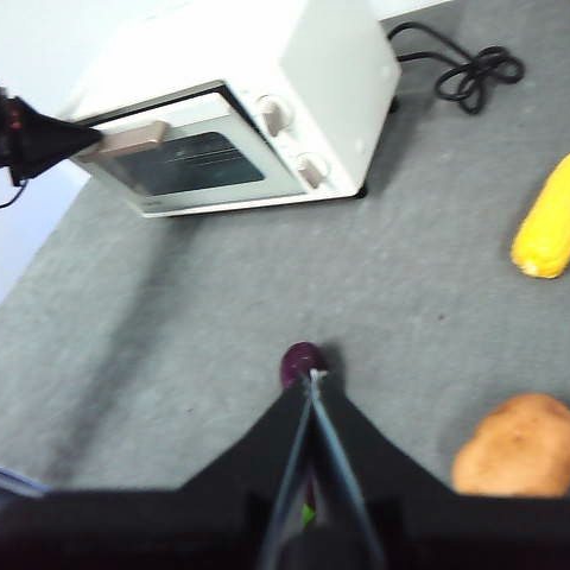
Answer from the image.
Q: If the potato were slid straight up to the top edge of the photo, would it still be in the right half?
A: Yes.
Q: The potato lands on which side, left or right, if the image is flipped top-to-bottom?
A: Right.
